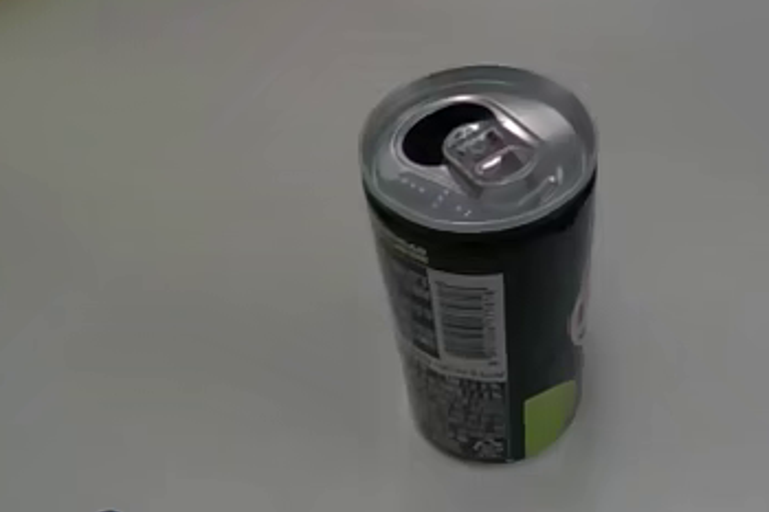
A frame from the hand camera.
Q1. The can: how long?
A1. about 4.2 inches

Q2. Does the can fit in 1.1 inches of space side to side? Reply YES or NO.
A2. NO

